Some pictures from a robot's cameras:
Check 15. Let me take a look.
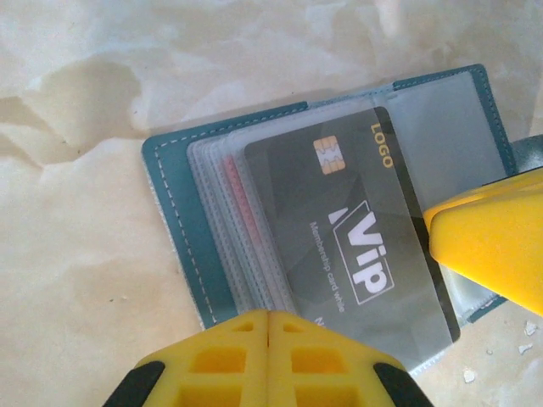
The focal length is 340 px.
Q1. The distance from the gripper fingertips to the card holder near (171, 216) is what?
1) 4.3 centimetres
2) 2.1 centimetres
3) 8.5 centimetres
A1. 1

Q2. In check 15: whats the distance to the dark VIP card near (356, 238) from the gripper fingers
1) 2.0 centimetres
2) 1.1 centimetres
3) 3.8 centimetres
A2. 3

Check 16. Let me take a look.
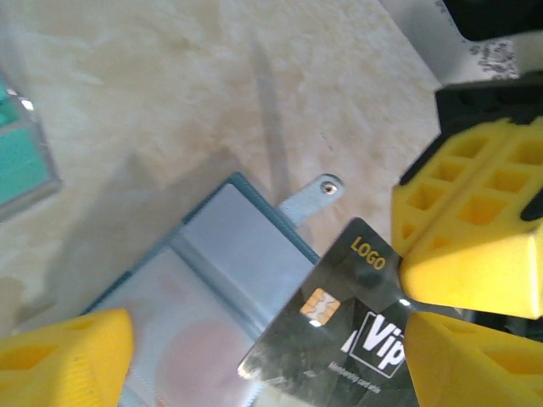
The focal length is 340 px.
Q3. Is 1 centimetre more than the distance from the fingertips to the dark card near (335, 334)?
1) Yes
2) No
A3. 2

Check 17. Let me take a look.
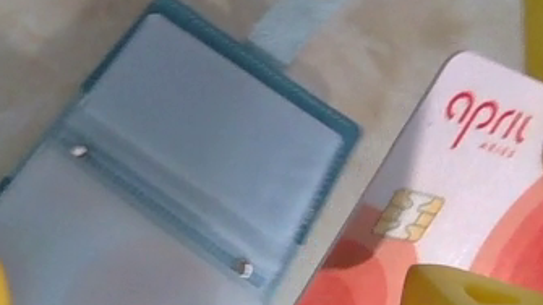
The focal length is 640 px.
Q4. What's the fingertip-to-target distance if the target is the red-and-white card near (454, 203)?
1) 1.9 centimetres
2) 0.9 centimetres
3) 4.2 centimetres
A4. 3

